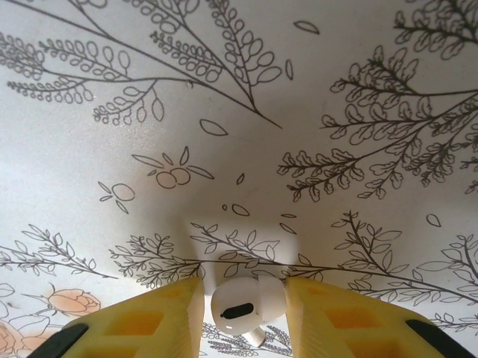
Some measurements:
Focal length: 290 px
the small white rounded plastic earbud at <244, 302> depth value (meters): 0.085
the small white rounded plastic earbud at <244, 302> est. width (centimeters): 2.1
